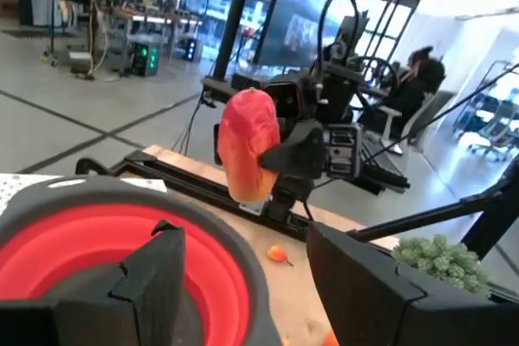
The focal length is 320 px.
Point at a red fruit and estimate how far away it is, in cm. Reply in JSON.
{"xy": [249, 135], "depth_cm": 28.7}
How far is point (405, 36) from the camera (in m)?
4.370
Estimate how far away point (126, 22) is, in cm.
457.8
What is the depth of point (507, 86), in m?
4.052
